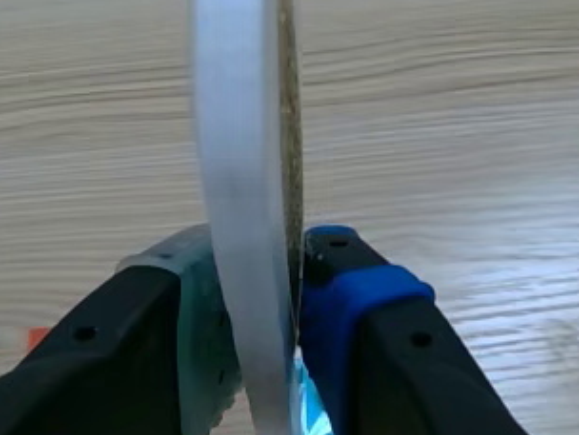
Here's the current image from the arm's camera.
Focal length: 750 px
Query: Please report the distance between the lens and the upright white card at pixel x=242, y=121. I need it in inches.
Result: That's 3.0 in.
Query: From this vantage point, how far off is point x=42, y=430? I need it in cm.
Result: Roughly 7.4 cm from the viewpoint.
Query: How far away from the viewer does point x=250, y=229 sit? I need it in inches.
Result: Depth: 3.2 in.
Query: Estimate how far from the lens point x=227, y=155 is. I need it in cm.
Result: Maybe 7.7 cm.
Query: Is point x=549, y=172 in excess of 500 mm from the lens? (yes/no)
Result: no
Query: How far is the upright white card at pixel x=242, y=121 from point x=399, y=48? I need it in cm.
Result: approx 24.0 cm
